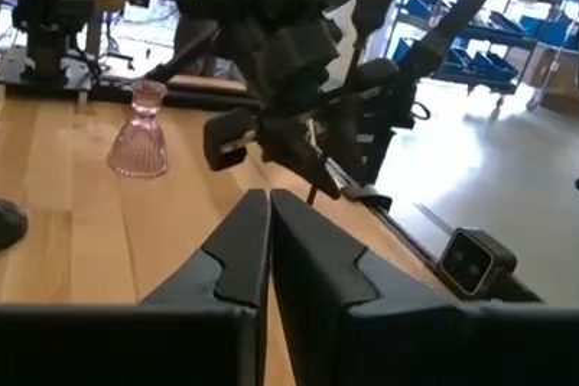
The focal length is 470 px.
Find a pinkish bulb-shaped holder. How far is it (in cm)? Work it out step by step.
Pixel: (136, 158)
Edges: (137, 81), (137, 177)
Apparent size = 177 − 81 = 96 px
Real size ≈ 10.2 cm
Depth = focal length × real size / apparent size = 470 × 10.2 / 96 = 49.9 cm
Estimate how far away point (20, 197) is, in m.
0.424
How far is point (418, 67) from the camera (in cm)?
81.0
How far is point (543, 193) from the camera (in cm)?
309.7
